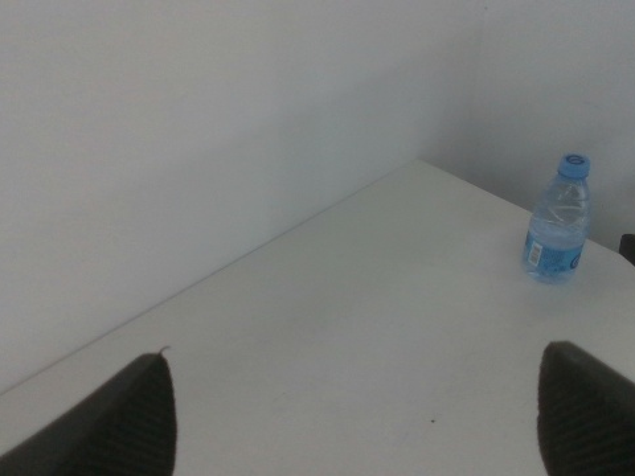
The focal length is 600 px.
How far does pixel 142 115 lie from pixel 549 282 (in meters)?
0.487

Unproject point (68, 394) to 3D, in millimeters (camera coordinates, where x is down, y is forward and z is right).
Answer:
(157, 612, -250)

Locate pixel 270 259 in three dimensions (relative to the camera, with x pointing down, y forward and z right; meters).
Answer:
(0.028, 0.767, -0.060)

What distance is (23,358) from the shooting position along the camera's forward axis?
2.010 feet

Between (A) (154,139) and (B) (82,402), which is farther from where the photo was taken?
(A) (154,139)

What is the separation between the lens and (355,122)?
79.3 cm

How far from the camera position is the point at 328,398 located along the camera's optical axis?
1.919 feet

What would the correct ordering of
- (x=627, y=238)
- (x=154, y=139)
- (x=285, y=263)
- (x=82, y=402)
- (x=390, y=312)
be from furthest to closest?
(x=285, y=263), (x=390, y=312), (x=154, y=139), (x=627, y=238), (x=82, y=402)

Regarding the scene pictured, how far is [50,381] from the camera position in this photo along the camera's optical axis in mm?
628

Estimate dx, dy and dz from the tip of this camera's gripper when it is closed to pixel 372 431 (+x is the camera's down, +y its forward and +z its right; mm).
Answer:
(148, 434, 43)

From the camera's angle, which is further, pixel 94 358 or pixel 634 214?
pixel 634 214

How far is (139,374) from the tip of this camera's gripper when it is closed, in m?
0.041

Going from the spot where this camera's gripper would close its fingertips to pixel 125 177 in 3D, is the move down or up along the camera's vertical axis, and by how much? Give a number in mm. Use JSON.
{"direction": "up", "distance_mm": 90}

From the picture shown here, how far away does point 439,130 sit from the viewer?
95.4 cm

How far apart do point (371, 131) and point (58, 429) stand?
2.511 feet

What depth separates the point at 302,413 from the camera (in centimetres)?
57.4

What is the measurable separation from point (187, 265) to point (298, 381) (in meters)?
0.198

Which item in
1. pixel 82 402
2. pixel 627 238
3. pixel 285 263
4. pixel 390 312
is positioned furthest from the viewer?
pixel 285 263

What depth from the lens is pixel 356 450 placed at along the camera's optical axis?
54.0 cm

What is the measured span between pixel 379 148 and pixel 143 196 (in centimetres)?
36.6

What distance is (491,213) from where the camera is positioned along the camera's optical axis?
2.743ft

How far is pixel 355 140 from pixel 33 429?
50.4 cm

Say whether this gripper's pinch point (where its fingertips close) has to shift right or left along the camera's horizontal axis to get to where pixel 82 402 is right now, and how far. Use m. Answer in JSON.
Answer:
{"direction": "left", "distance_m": 0.046}

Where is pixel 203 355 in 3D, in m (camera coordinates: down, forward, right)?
(0.124, 0.639, -0.121)

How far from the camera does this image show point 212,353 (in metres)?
0.640

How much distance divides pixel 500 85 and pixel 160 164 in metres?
0.570

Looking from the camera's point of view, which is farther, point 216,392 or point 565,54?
point 565,54
